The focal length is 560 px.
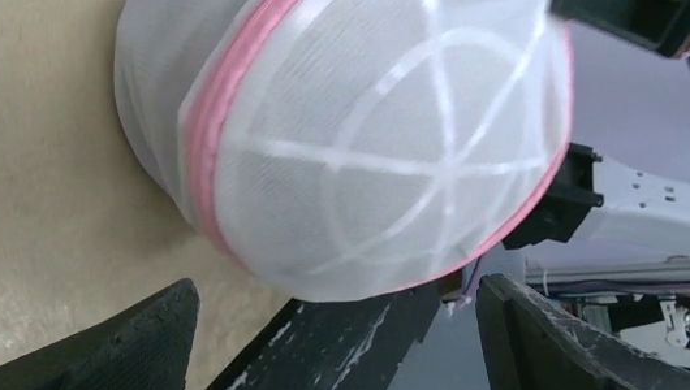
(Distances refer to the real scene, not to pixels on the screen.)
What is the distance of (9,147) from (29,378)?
0.161 metres

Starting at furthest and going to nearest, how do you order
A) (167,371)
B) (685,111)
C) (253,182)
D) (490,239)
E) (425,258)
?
(685,111), (490,239), (425,258), (253,182), (167,371)

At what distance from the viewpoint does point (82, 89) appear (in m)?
0.247

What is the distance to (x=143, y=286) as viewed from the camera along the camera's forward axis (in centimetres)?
26.4

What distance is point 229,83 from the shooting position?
14.9cm

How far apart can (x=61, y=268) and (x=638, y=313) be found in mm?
1365

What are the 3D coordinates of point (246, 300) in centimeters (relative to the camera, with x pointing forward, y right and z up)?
(32.4, -5.6, -6.1)

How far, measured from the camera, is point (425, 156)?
18.0cm

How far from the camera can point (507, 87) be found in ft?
0.618

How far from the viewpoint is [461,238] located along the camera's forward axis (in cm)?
21.8

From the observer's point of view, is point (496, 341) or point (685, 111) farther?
point (685, 111)

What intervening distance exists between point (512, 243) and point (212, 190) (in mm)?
374

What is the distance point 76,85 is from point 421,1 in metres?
0.162

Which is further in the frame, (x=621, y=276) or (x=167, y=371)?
(x=621, y=276)

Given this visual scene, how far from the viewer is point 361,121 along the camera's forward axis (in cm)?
16.4

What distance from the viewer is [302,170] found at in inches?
6.54

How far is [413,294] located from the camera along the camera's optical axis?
496 mm

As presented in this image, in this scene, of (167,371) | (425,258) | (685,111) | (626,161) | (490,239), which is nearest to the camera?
(167,371)

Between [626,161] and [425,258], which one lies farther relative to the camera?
[626,161]

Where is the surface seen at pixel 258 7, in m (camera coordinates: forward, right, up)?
(0.148, -0.023, 0.049)

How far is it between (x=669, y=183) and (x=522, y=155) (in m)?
0.323

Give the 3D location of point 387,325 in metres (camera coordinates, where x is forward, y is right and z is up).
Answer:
(0.447, 0.034, -0.104)

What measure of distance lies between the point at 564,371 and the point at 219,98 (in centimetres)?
10.6
